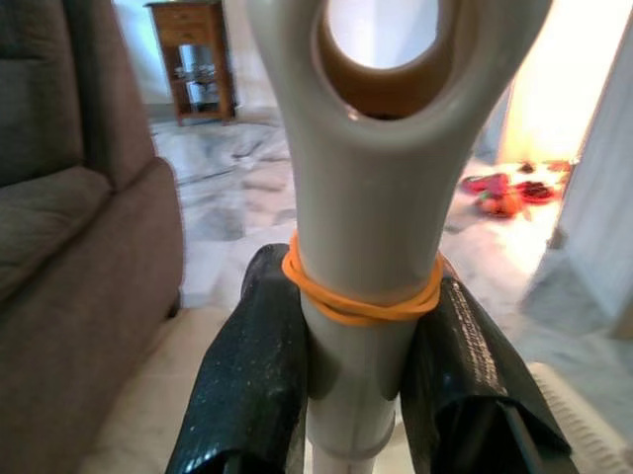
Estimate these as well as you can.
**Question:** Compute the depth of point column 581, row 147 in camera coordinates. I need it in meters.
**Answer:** Depth: 1.186 m.

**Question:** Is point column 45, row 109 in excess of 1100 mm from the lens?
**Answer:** no

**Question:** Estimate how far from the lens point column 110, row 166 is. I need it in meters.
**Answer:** Close to 0.814 m.

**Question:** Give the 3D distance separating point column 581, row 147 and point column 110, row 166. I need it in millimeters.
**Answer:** I get 1262 mm.

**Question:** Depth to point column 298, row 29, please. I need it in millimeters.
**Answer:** Looks like 64 mm.

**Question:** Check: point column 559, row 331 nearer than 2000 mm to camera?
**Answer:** yes

